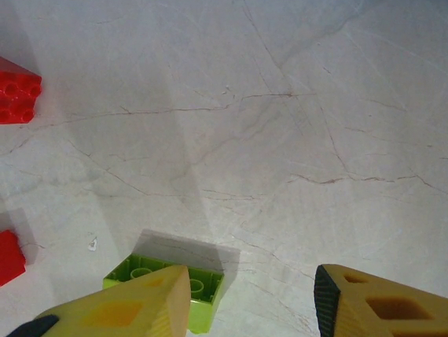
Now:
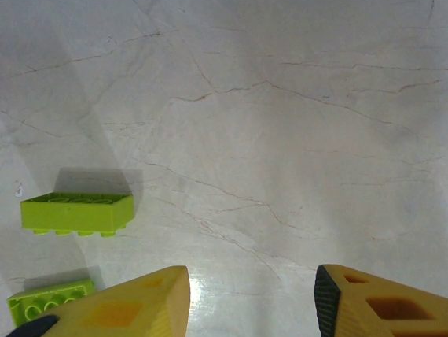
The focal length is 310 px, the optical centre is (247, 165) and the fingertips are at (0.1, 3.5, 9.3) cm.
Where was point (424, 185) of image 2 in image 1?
out of view
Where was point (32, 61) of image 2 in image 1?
[128, 101]
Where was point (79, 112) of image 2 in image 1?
[175, 171]
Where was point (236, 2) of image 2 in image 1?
[399, 72]
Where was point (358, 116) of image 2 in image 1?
out of view
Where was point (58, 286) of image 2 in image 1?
out of view
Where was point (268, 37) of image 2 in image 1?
[432, 122]
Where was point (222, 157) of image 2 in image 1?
[342, 253]
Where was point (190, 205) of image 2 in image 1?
[291, 299]
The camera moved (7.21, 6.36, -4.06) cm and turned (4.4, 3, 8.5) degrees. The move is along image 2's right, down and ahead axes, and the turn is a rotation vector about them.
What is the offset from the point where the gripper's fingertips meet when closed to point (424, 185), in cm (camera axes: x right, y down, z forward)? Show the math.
Match in image 1: out of view, so can't triangulate
Depth ~ 21.2 cm
Right of the camera = (x - centre x) * depth / focal length = (424 - 247) * 21.2 / 310 = 12.1 cm
Down from the camera = (y - centre y) * depth / focal length = (185 - 165) * 21.2 / 310 = 1.4 cm
Offset = (right, down, depth) - fingertips = (12.1, 1.4, 21.2) - (0.1, 3.5, 9.3) = (12.0, -2.1, 11.9) cm
Would closing now pinch that exact spot? no
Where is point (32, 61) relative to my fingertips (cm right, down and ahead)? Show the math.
Match in image 1: (128, 101)
Lens distortion: small
Without the rotation = (128, 101) rotated by (-4.4, -3, -8.5) degrees = (104, 144)
Shift in y = 144 - 61 = 83 px
Pixels from centre = 144 - 165 = -21 px
Depth = (focal length * move down - pixels from centre * move ahead) / shift = (310 * 6.36 - (-21) * (-4.06)) / 83 = (1971.6 - 85.26) / 83 = 1886.34 / 83 = 22.7 cm
Right of the camera ~ -16.0 cm
Down from the camera ~ -7.8 cm
Offset = (right, down, depth) - fingertips = (-16.0, -7.8, 22.7) - (0.1, 3.5, 9.3) = (-16.1, -11.3, 13.4) cm
Would closing now pinch that exact spot? no
